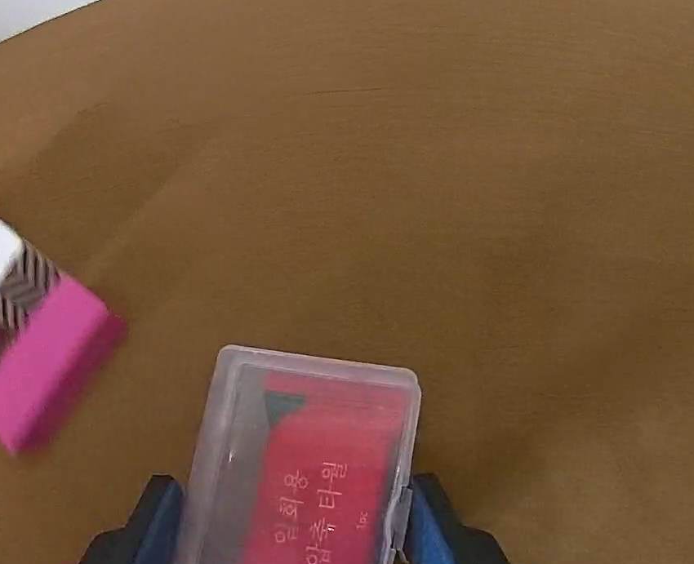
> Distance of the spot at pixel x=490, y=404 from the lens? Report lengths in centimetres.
That's 15.8cm.
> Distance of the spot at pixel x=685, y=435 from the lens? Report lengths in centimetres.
That's 14.1cm.
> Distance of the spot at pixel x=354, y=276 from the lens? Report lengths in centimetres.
That's 18.5cm.
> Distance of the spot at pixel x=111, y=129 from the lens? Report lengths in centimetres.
That's 24.5cm.
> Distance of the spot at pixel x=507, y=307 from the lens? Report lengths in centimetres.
That's 17.1cm.
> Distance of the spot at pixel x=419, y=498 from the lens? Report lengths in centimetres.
That's 10.1cm.
